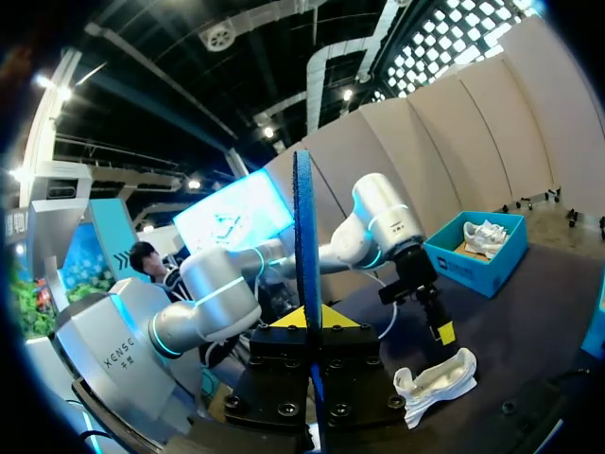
What's the camera depth reading for the point at (182, 187)? Report lengths in m. A rough figure will do. Number only. 4.9
The point at (218, 231) — depth? Report lengths in m. A rough figure will do. Number only. 1.7
Please tell me the depth of the point at (458, 250) as seen from the camera. Report lengths in m. A rough figure will do. Number only. 0.8
Tell me if the point at (302, 123) is beyond 10m from the camera. Reply YES or NO. NO
Which has more distance from the camera: the point at (455, 253) or the point at (180, 87)? point at (180, 87)
